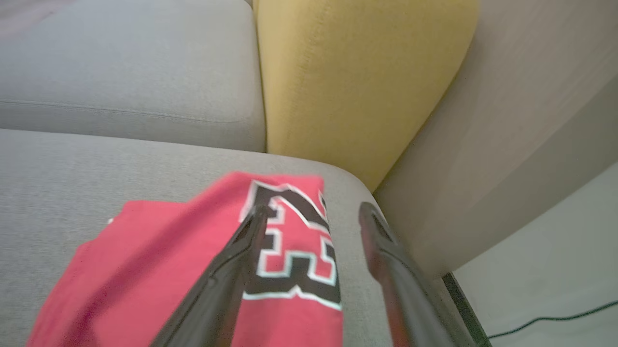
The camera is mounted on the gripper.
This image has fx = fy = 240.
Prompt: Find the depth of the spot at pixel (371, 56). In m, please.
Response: roughly 0.359 metres

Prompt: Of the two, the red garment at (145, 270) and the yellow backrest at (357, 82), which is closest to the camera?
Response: the red garment

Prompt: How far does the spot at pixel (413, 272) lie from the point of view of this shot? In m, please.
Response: roughly 0.073 metres

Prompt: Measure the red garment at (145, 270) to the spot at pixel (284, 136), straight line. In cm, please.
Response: roughly 34.3 centimetres

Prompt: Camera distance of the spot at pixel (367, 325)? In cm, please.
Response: roughly 24.7 centimetres

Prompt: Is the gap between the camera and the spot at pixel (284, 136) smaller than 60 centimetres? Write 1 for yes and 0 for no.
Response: 1

